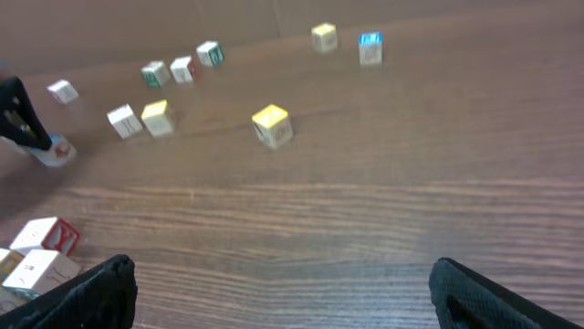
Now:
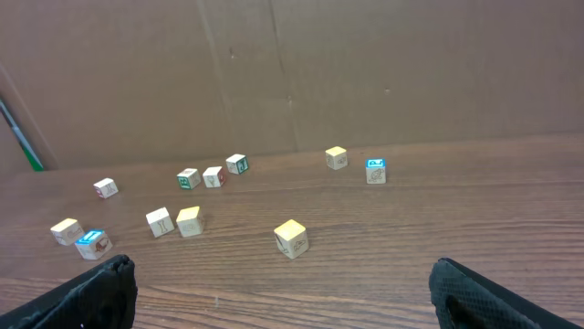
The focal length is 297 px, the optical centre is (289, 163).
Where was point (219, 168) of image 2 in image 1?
[188, 59]
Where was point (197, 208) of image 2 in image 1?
[164, 103]
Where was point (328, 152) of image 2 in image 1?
[314, 31]
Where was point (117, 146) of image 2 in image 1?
[70, 45]
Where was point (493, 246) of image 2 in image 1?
[504, 121]
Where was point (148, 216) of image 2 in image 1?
[109, 115]
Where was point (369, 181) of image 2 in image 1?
[362, 61]
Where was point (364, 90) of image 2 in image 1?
out of view
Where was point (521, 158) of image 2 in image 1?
[545, 23]
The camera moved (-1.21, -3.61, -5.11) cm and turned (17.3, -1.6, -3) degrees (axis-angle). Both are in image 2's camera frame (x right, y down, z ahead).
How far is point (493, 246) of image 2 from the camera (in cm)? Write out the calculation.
Match in image 1: (504, 121)
Lens distortion: small
With the camera's turn undone = (504, 121) rotated by (-17.3, 1.6, 3) degrees = (519, 223)
Disparity in x = 519 - 493 = 26 px
Pixels from centre = 519 - 289 = 230 px
Depth = (focal length × move right - pixels from centre × move ahead) / disparity = (297 × (-1.21) - 230 × (-5.11)) / 26 = (-359.37 - (-1175.3)) / 26 = 815.93 / 26 = 31.4 cm
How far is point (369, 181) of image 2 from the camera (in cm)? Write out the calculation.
Match in image 1: (362, 61)
Lens distortion: small
With the camera's turn undone = (362, 61) rotated by (-17.3, 1.6, 3) degrees = (370, 158)
Disparity in y = 158 - 181 = -23 px
Pixels from centre = 158 - 163 = -5 px
Depth = (focal length × move down - pixels from centre × move ahead) / disparity = (297 × (-3.61) - (-5) × (-5.11)) / (-23) = (-1072.17 - 25.55) / (-23) = -1097.72 / (-23) = 47.7 cm
